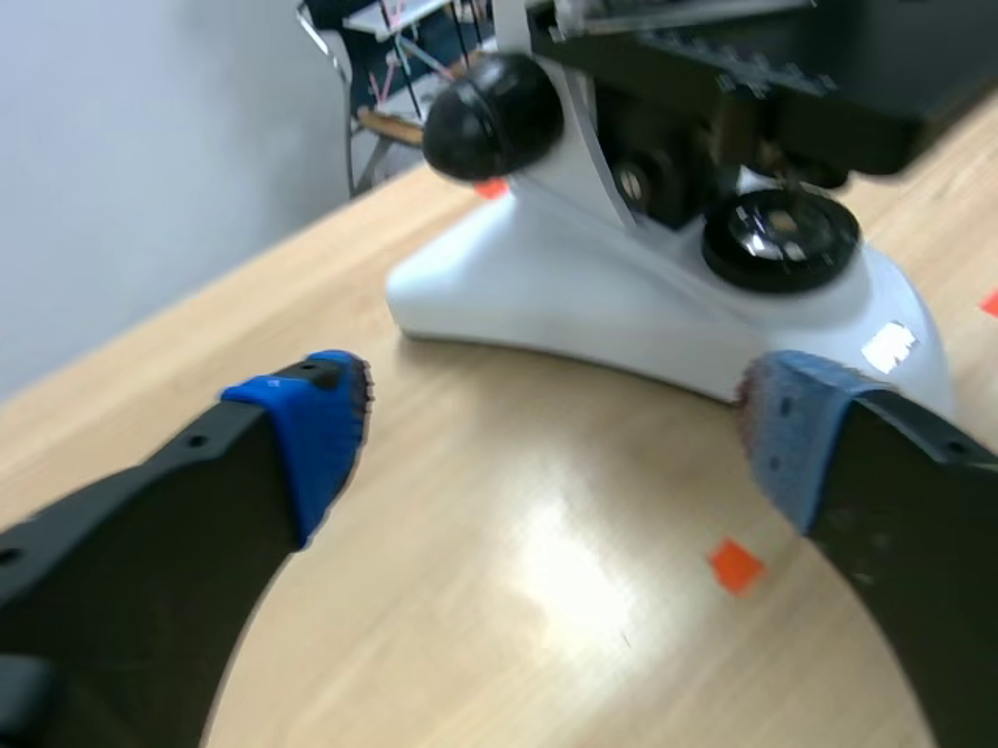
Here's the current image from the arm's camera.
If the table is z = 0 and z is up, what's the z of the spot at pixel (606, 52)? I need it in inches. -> 7 inches
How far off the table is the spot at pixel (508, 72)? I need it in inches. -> 6 inches
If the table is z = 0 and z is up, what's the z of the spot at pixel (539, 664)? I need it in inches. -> 0 inches
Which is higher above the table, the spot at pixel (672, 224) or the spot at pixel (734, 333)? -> the spot at pixel (672, 224)
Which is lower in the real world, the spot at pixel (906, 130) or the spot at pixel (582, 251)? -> the spot at pixel (582, 251)
